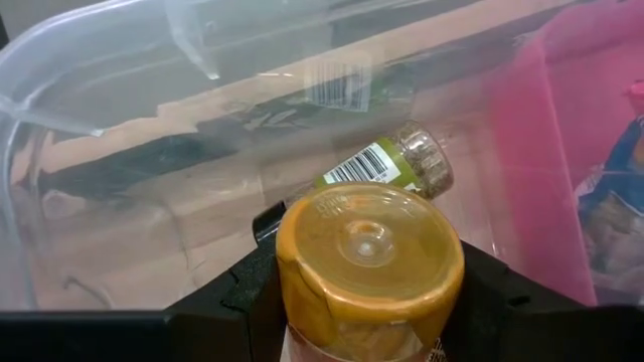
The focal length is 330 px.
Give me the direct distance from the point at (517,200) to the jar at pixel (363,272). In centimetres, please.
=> roughly 16.5 centimetres
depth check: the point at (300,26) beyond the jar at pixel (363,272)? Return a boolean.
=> true
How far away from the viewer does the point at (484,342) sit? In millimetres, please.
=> That's 67 millimetres.
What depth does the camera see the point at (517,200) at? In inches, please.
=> 7.7 inches.
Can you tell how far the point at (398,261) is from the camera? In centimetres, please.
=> 7.6 centimetres or so.
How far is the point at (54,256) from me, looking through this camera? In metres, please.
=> Depth: 0.215 metres.
